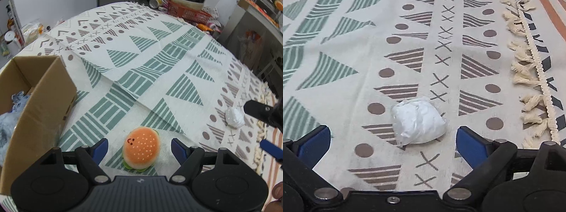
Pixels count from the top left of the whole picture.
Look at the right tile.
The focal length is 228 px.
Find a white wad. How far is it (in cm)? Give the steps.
Position in the image: (417, 121)
Edge pixels: (392, 126), (441, 116)
Size in the image = √((441 − 392)² + (126 − 116)²) = 50 px
Real size ≈ 4.3 cm
Depth = focal length × real size ÷ size in the image = 228 × 4.3 ÷ 50 = 19.6 cm
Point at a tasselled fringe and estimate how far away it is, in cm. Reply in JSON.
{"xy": [530, 67], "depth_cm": 23.2}
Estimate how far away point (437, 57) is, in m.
0.259
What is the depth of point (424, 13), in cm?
32.1
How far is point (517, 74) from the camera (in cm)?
23.3
